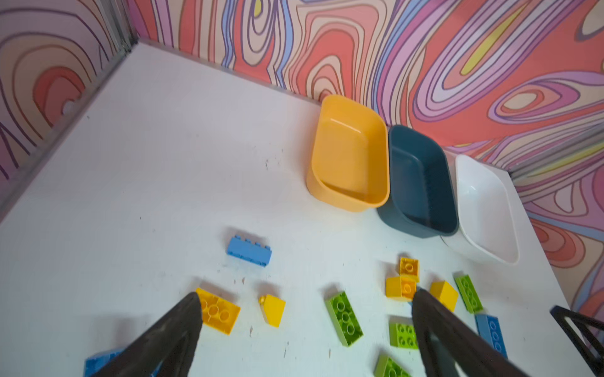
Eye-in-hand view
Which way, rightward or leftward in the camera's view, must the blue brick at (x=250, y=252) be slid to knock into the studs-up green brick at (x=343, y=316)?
Rightward.

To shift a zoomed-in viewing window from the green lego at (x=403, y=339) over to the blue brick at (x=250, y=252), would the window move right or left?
Left.

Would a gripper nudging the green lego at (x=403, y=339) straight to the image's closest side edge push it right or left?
Right.

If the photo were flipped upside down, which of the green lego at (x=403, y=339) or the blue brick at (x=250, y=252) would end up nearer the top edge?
The green lego.

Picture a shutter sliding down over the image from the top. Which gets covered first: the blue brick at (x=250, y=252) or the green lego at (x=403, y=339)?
The blue brick.

